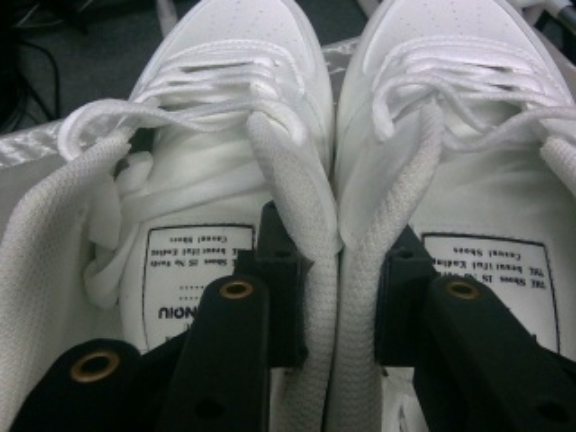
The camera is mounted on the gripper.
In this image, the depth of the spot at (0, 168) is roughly 8.8 inches.
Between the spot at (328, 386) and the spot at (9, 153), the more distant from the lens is the spot at (9, 153).
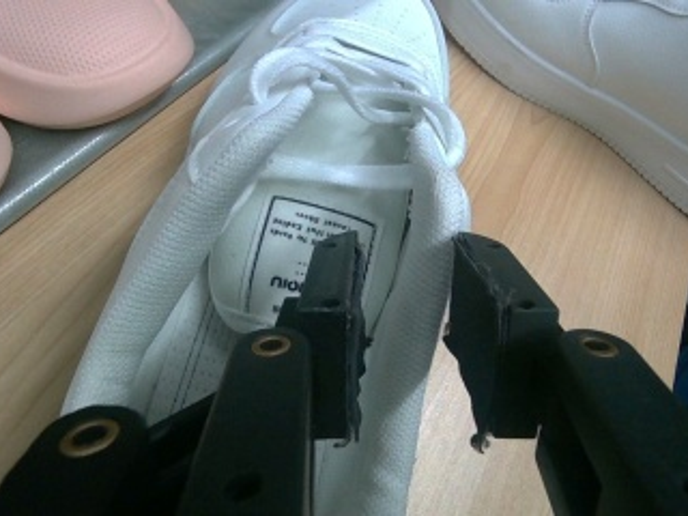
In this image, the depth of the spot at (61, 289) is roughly 6.9 inches.
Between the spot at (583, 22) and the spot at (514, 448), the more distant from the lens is the spot at (583, 22).
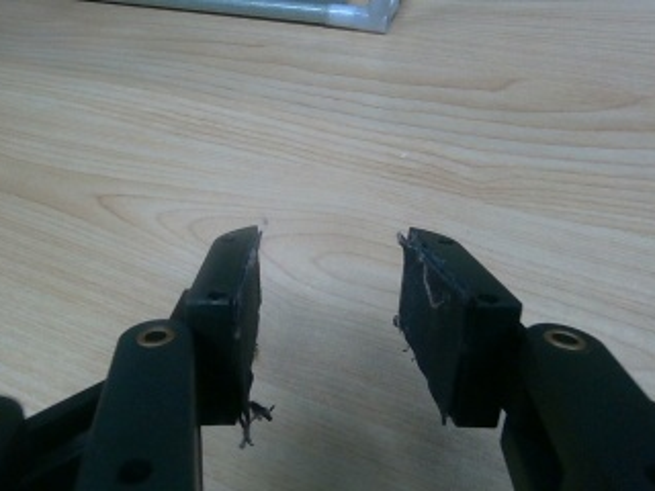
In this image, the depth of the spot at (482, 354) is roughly 3.1 inches.
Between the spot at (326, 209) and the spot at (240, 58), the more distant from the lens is the spot at (240, 58).
